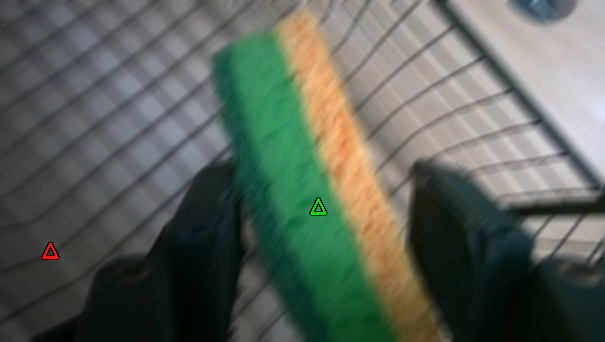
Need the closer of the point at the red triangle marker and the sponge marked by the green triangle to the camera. the sponge marked by the green triangle
